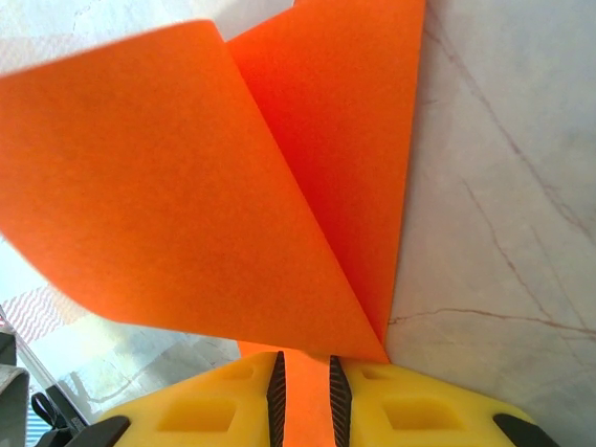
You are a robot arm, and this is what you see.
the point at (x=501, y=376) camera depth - 6.5 centimetres
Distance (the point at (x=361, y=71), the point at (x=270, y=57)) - 1.7 centimetres
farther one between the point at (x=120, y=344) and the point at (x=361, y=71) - The point at (x=120, y=344)
